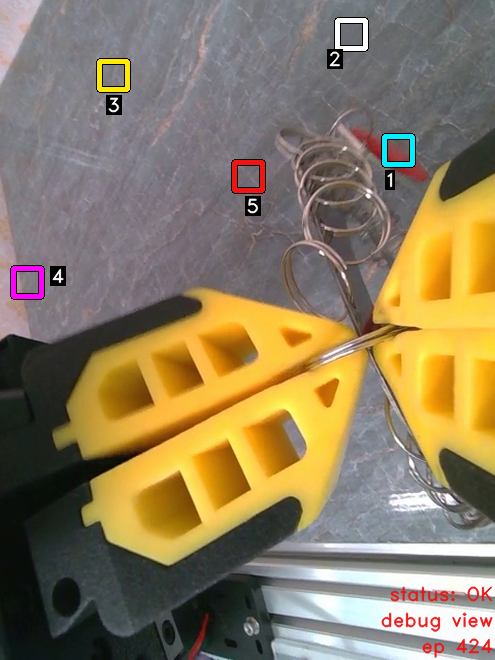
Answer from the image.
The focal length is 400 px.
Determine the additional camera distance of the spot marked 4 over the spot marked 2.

Around 13.5 inches deeper.

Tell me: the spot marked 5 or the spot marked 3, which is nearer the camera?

The spot marked 5 is in front.

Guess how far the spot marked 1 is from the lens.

Depth: 9.7 inches.

